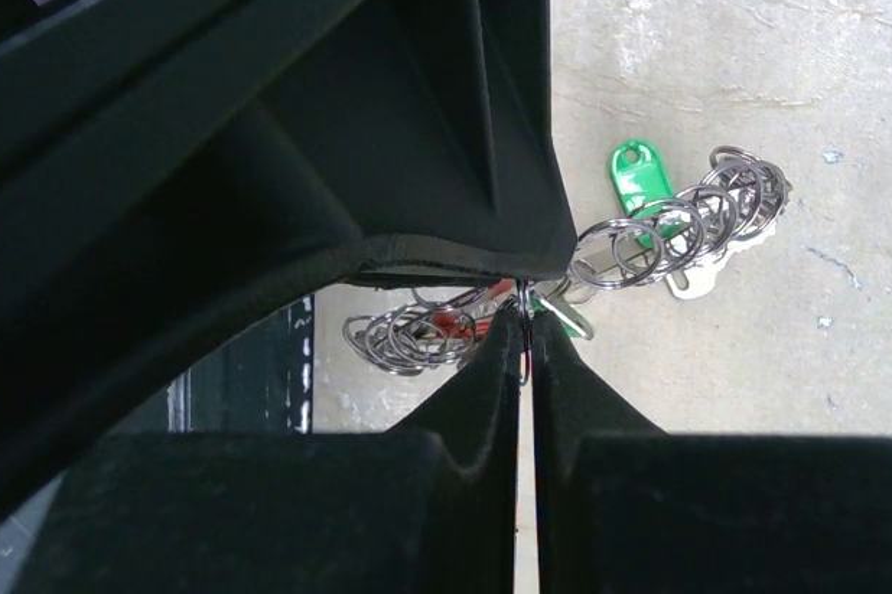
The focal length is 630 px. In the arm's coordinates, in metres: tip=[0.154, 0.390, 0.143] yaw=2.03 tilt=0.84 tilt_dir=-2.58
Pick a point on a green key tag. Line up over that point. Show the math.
Green key tag: pixel (635, 167)
Going straight down, the gripper lands at: (563, 274)
Offset right in the picture ~ 0.031 m
Offset up in the picture ~ 0.046 m
Picture right, in the arm's axes = (cos(yaw), sin(yaw)) = (cos(2.03), sin(2.03)) = (-0.443, 0.896)
Picture up, in the arm's axes = (-sin(yaw), cos(yaw)) = (-0.896, -0.443)
Move = offset right * picture right + offset up * picture up = 0.031 * (-0.443, 0.896) + 0.046 * (-0.896, -0.443) = (-0.055, 0.007) m
Target = tip + move = (0.154, 0.390) + (-0.055, 0.007) = (0.099, 0.397) m
Length of the move = sqrt((-0.055)**2 + 0.007**2) = 0.055 m
Lined up already (within 0.02 m)? 0.055 >= 0.02, so no
